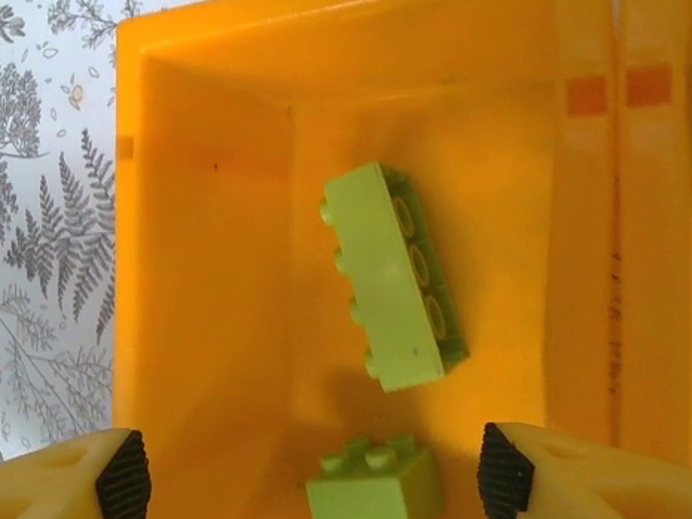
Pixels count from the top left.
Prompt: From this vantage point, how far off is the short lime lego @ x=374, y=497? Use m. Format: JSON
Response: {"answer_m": 0.170}

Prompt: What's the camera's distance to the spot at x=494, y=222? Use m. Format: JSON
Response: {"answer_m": 0.185}

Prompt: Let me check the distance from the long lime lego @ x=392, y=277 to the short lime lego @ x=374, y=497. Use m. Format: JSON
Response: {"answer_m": 0.063}

